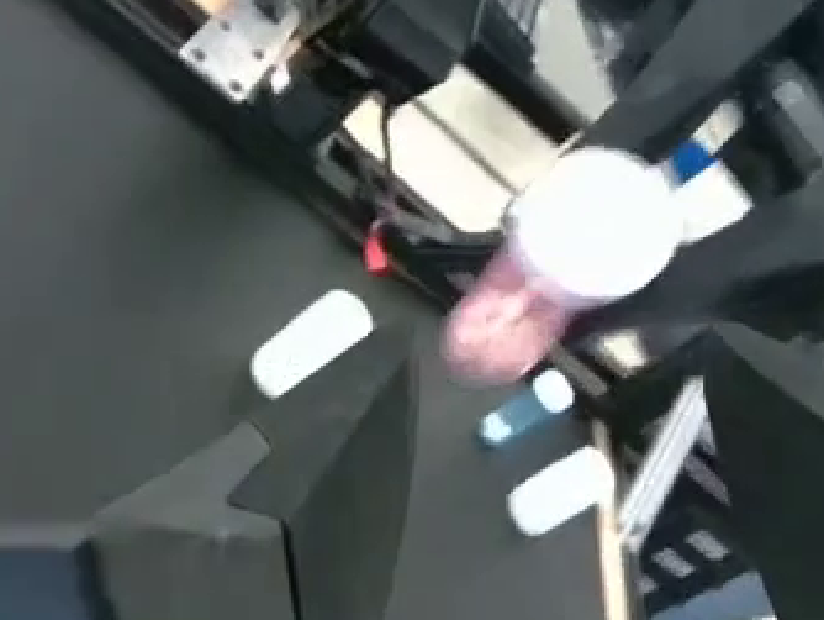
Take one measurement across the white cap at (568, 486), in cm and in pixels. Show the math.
Actual size ≈ 7.0 cm
Endpoints: (511, 520), (608, 464)
Apparent size = sqrt((608 - 511)^2 + (520 - 464)^2) = 112 px
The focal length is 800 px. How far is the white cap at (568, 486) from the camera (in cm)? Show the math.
Depth = focal length * actual size / apparent size = 800 * 7.0 / 112 = 50.0 cm
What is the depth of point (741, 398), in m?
0.093
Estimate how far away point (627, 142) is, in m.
0.159
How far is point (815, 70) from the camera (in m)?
0.185
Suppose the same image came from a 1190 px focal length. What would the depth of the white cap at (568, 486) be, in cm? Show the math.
Depth = focal length * actual size / apparent size = 1190 * 7.0 / 112 = 74.4 cm
